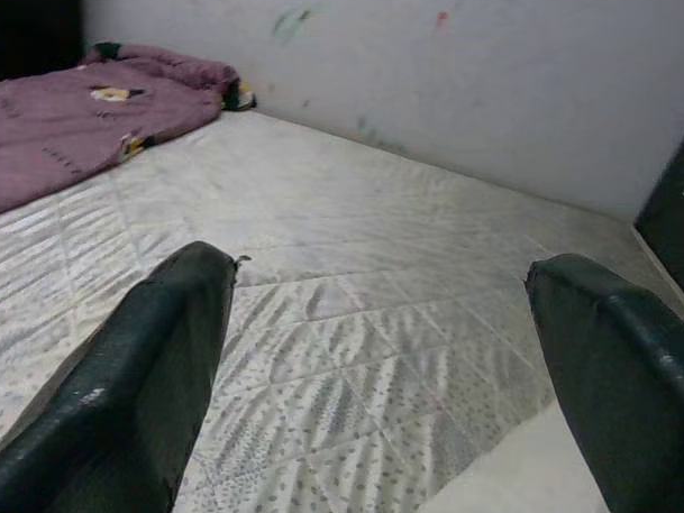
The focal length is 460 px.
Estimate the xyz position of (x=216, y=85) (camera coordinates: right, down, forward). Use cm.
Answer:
(-36.4, -49.4, 131.7)

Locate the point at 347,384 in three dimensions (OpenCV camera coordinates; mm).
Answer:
(7, 159, 575)

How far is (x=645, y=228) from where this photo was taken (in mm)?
1198

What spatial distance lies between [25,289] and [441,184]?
965 millimetres

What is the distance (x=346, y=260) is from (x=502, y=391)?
33.3 centimetres

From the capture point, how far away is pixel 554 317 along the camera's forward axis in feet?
0.301

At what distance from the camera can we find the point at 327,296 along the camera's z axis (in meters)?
0.713

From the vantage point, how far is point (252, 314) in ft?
2.110

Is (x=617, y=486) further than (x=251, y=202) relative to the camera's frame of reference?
No

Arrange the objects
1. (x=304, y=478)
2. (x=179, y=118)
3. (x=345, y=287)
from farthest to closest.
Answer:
(x=179, y=118) → (x=345, y=287) → (x=304, y=478)

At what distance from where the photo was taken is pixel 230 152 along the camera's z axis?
1.120 m

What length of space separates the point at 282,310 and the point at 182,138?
66.7cm

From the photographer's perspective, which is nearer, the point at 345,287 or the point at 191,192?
the point at 345,287

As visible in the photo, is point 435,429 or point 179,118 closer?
point 435,429

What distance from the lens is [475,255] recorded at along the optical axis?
937 millimetres

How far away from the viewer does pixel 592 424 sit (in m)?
0.079

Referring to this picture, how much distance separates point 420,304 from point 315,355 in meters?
0.225

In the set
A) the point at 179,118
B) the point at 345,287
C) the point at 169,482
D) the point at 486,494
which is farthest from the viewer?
the point at 179,118

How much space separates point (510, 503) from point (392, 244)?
585mm

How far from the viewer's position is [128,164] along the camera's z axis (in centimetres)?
95.3

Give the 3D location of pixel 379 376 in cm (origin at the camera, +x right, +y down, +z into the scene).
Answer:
(4.8, 15.5, 59.8)

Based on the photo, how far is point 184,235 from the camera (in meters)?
0.776

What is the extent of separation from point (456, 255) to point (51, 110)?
3.123 feet
